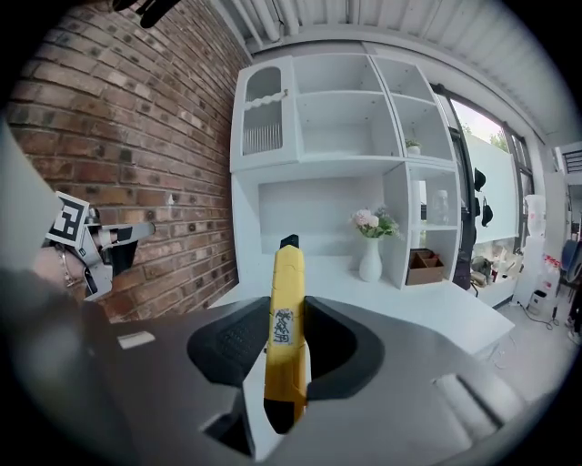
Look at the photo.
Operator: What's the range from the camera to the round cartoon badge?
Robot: no round cartoon badge in view
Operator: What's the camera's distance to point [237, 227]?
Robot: 589 millimetres
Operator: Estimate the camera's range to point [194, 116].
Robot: 420 millimetres
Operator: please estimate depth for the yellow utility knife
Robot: 102 millimetres
